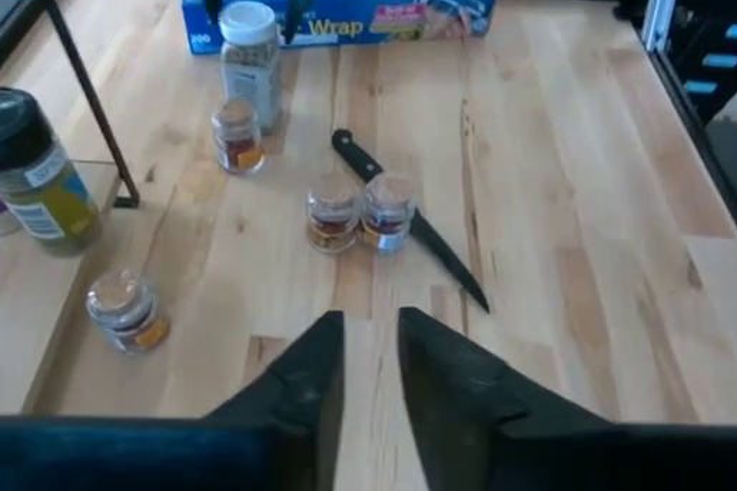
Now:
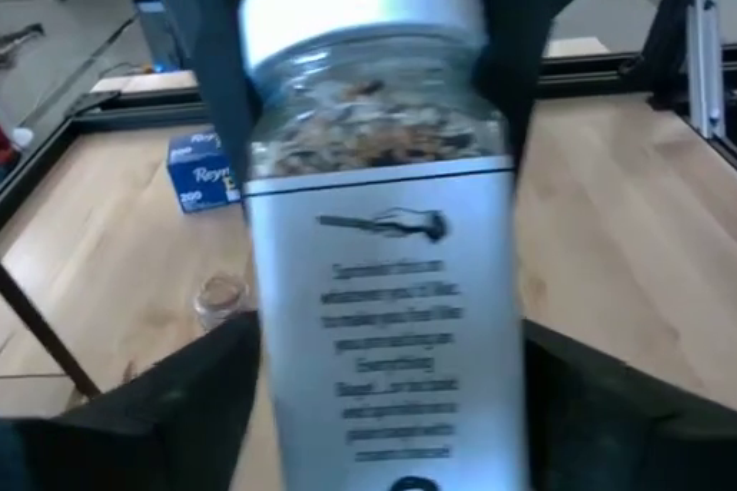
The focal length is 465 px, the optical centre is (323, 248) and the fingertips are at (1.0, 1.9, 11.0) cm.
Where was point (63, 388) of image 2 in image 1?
[108, 174]
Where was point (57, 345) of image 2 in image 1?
[111, 135]
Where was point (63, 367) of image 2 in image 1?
[113, 155]
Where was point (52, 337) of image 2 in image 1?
[107, 126]
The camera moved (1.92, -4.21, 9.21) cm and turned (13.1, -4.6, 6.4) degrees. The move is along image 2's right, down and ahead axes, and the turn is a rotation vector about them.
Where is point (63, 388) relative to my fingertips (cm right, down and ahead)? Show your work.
Same point in image 1: (108, 174)
Lens distortion: small
Corrected for the turn = (108, 174) rotated by (-13.1, 4.6, -6.4) degrees = (152, 303)
Disparity in x = 152 − 63 = 89 px
Pixels from centre = 152 − 323 = -171 px
Depth = (focal length × move right − pixels from centre × move ahead) ÷ disparity = (465 × 1.92 − (-171) × 9.21) ÷ 89 = (892.8 − (-1574.91)) ÷ 89 = 2467.71 ÷ 89 = 27.7 cm
Right of the camera ≈ -15.7 cm
Down from the camera ≈ 8.4 cm
Offset = (right, down, depth) − fingertips = (-15.7, 8.4, 27.7) − (1.0, 1.9, 11.0) = (-16.7, 6.5, 16.7) cm
Is that point where the fingertips would close? no
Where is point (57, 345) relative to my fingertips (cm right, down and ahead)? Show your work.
Same point in image 1: (111, 135)
Lens distortion: small
Corrected for the turn = (111, 135) rotated by (-13.1, 4.6, -6.4) degrees = (154, 266)
Disparity in x = 154 − 57 = 97 px
Pixels from centre = 154 − 323 = -169 px
Depth = (focal length × move right − pixels from centre × move ahead) ÷ disparity = (465 × 1.92 − (-169) × 9.21) ÷ 97 = (892.8 − (-1556.49)) ÷ 97 = 2449.29 ÷ 97 = 25.3 cm
Right of the camera = (x − centre x) × depth ÷ focal length = (57 − 323) × 25.3 ÷ 465 = -14.5 cm
Down from the camera = (y − centre y) × depth ÷ focal length = (345 − 248) × 25.3 ÷ 465 = 5.3 cm
Offset = (right, down, depth) − fingertips = (-14.5, 5.3, 25.3) − (1.0, 1.9, 11.0) = (-15.5, 3.4, 14.3) cm
Is that point where the fingertips would close? no
